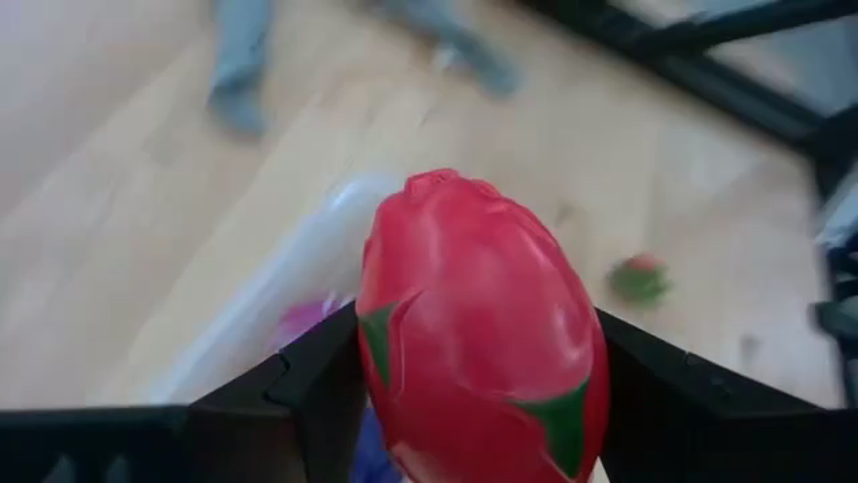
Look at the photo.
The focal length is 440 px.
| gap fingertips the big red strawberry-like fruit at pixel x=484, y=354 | 4 centimetres. |
